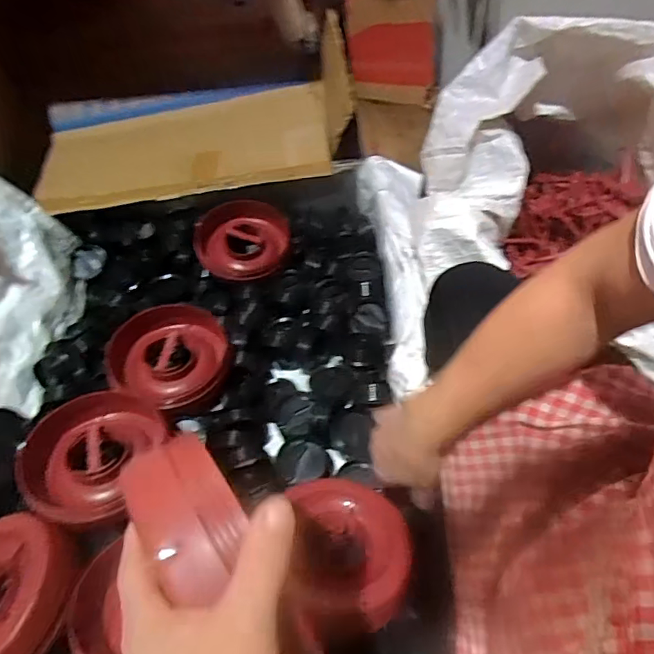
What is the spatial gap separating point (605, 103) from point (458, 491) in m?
0.592

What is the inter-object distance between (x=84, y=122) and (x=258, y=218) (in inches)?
16.57

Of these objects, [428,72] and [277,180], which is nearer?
[428,72]

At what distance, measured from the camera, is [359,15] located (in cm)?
81.8

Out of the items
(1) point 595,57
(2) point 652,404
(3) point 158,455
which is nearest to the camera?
(3) point 158,455

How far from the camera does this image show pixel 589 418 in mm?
428

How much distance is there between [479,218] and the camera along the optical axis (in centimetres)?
66.4

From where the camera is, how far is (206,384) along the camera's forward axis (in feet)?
2.235

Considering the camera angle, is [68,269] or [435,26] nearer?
[435,26]

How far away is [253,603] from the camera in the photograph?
0.219 m

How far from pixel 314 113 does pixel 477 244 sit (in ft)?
1.684

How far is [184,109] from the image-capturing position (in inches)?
39.37

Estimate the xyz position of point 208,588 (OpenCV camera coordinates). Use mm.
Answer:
(-54, 120, 235)

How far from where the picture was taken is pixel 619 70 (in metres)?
0.659

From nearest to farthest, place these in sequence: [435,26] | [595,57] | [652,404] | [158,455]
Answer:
[158,455] → [652,404] → [595,57] → [435,26]

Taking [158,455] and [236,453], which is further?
[236,453]

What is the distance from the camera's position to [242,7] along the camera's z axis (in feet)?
3.498

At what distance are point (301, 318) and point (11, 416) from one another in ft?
1.479

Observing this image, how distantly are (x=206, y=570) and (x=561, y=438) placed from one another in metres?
0.314

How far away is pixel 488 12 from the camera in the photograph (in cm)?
77.8

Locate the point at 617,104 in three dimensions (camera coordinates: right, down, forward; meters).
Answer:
(0.406, -0.312, 0.716)

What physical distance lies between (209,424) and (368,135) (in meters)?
0.561

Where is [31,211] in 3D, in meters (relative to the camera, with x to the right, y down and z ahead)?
(-0.514, -0.201, 0.891)
